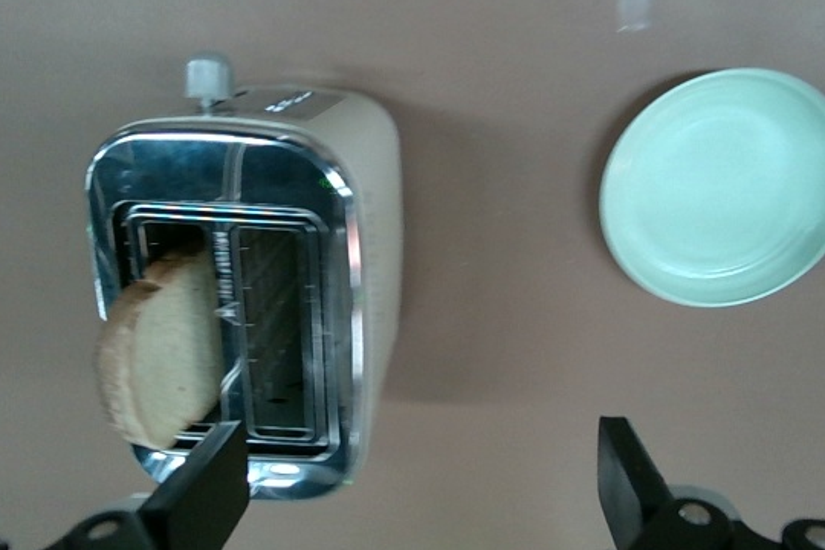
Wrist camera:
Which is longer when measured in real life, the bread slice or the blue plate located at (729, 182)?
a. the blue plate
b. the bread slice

a

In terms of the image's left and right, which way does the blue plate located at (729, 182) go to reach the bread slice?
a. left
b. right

a

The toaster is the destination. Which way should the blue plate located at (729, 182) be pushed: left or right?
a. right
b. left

b

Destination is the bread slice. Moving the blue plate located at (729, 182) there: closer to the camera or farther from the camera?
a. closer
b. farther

a

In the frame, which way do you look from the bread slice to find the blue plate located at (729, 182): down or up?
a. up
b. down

a

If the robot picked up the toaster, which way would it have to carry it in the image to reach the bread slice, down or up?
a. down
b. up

a

